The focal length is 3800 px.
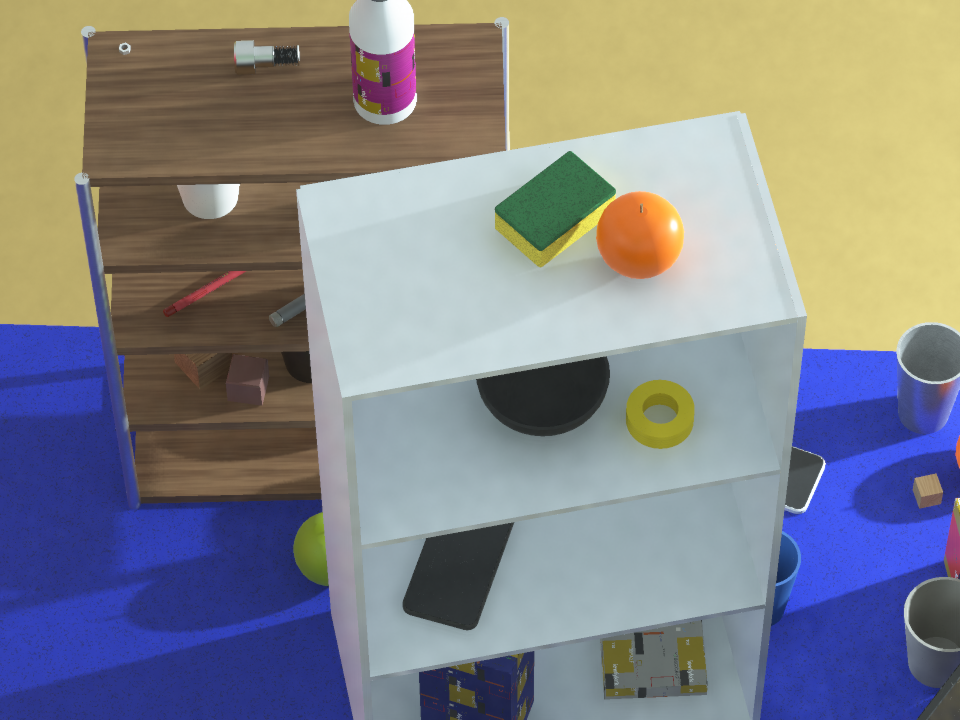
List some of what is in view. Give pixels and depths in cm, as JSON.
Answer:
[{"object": "sponge", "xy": [554, 208], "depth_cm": 316.1}]

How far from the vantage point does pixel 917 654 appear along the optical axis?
3.721 metres

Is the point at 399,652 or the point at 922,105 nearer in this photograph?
the point at 399,652

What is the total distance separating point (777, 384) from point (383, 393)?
38.0 centimetres

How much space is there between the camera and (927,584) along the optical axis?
3.728 metres

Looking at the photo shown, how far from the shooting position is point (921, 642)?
368.9 centimetres

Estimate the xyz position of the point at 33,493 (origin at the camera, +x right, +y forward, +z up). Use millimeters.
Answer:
(-459, 3903, -137)

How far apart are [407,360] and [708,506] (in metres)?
0.573

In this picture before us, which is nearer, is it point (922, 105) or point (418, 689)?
point (418, 689)

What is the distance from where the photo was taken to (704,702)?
375.7 centimetres

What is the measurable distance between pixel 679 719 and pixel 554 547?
27.7 cm

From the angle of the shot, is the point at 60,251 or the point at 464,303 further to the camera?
the point at 60,251

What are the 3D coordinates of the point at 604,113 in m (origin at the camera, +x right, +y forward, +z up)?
(0.168, 5.133, 0.333)

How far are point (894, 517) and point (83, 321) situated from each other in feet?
4.737

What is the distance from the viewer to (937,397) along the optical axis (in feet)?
12.665

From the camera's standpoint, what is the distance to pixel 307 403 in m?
3.780

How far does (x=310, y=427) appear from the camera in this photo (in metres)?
3.780

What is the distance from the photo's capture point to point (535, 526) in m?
3.589
